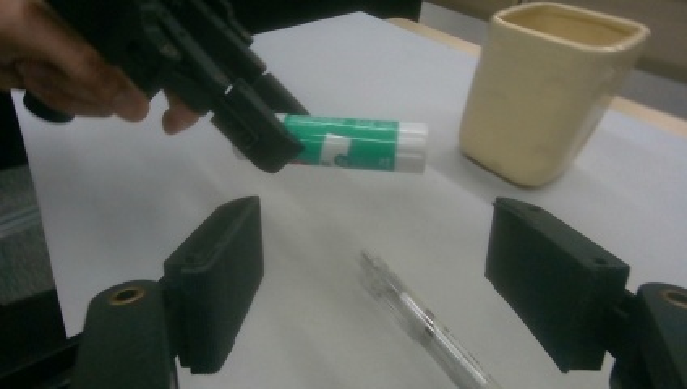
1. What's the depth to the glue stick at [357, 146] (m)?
0.166m
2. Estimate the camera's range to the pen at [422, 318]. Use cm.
19.0cm
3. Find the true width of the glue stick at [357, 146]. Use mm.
23mm
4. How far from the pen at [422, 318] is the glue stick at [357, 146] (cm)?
10.0cm
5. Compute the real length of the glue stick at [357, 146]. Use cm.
6.0cm
